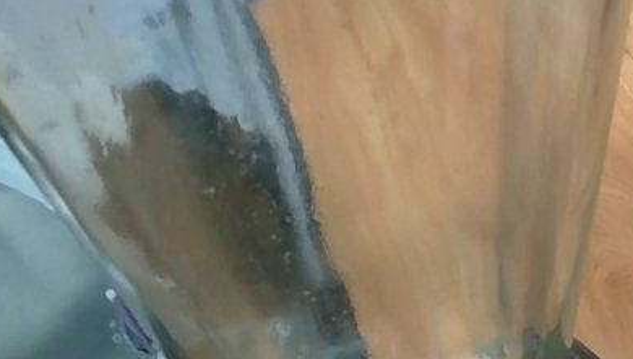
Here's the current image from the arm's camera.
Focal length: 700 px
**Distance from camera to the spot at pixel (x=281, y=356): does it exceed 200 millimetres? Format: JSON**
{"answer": false}

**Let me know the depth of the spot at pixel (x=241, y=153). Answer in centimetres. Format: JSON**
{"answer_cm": 6.7}

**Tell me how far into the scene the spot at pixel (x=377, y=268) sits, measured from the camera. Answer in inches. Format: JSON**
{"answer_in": 3.0}

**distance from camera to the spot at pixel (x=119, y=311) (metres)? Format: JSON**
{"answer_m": 0.546}

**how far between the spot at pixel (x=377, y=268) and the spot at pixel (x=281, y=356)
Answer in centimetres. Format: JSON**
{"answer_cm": 1.9}

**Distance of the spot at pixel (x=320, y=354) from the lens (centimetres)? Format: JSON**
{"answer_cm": 8.5}

